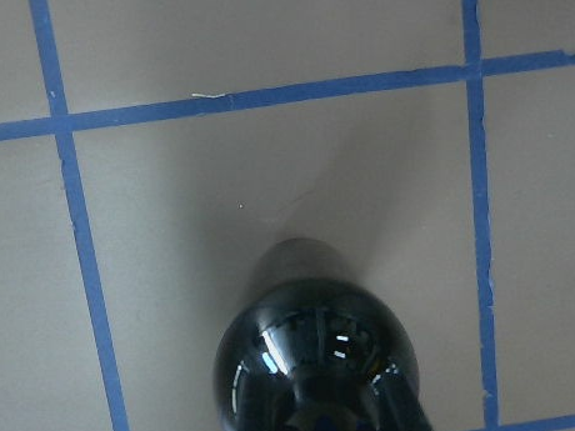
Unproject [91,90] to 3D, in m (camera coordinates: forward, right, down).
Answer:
(0.328, -0.112, -0.072)

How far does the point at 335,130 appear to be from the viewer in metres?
0.34

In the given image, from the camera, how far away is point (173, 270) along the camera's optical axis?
0.35 metres

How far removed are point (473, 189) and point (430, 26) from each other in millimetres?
100

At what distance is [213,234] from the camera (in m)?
0.35

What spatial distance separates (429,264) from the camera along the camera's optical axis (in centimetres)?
36.3

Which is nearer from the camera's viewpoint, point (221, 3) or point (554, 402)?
point (221, 3)

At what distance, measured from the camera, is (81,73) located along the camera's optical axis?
1.067ft

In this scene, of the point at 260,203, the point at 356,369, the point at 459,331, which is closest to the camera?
the point at 356,369

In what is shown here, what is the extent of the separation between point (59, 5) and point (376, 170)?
20.4 centimetres

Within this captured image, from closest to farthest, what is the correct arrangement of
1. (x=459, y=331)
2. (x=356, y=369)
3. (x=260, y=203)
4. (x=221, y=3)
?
(x=356, y=369), (x=221, y=3), (x=260, y=203), (x=459, y=331)

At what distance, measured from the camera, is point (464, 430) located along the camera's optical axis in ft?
1.28

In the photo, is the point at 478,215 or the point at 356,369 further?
the point at 478,215

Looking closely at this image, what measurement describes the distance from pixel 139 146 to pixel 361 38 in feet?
0.47

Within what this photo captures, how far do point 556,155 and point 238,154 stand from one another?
0.19 meters

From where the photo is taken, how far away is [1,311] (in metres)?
0.35

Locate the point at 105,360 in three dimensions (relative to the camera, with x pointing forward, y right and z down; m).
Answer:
(0.364, -0.114, 0.091)

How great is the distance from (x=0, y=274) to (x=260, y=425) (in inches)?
10.78

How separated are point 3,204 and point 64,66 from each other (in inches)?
3.51

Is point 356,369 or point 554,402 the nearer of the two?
point 356,369

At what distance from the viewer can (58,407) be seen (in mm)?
370

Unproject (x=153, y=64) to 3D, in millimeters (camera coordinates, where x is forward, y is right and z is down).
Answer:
(327, -77, -86)

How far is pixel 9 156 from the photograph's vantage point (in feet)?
1.09
